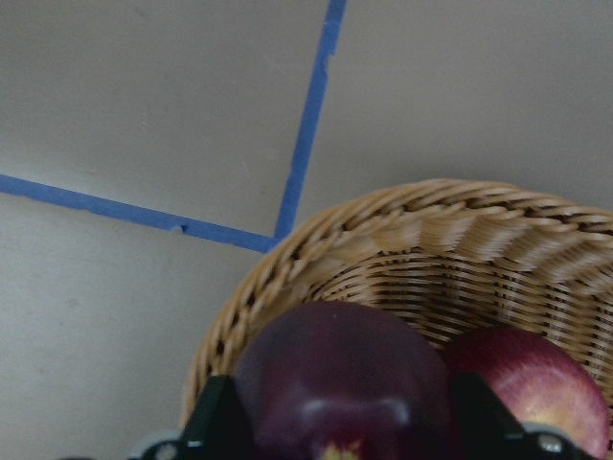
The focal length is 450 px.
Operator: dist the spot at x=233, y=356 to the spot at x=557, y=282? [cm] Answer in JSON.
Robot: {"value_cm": 18.9}
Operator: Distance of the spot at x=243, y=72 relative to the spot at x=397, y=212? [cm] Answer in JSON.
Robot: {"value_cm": 13.2}
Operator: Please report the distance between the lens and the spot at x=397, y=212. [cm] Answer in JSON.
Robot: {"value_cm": 19.5}
